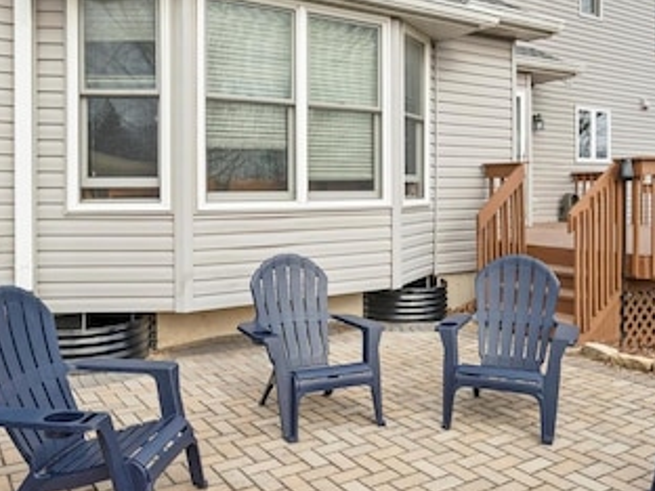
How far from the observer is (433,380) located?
4992 mm

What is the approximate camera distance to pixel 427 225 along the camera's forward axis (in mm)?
7136

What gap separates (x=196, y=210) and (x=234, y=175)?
47 centimetres

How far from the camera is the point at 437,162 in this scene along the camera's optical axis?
23.8 feet

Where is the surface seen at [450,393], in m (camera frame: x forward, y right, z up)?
(3.97, 0.74, -0.88)

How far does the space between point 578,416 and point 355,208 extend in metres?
2.76

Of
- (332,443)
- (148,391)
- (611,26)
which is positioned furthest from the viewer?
(611,26)

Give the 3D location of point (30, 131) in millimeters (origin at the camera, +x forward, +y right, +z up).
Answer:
(5075, -2280, 889)

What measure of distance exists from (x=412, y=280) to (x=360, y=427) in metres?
2.98

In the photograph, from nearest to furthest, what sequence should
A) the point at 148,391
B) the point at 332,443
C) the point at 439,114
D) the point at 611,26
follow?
the point at 332,443 < the point at 148,391 < the point at 439,114 < the point at 611,26

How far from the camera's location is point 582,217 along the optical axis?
5.81 metres

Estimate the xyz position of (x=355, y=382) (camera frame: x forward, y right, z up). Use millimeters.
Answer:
(3990, 175, -817)

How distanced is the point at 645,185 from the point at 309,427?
3910mm

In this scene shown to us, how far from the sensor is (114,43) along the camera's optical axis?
5201 mm

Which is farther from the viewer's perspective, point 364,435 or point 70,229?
point 70,229

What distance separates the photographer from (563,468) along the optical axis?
3.45 meters

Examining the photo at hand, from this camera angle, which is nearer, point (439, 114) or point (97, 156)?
point (97, 156)

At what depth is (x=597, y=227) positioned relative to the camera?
19.2ft

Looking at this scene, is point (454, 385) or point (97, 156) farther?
point (97, 156)

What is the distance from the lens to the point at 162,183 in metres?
5.30

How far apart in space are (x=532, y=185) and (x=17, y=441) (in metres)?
9.55

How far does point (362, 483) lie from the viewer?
3.31 metres

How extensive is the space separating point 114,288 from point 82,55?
6.11 feet
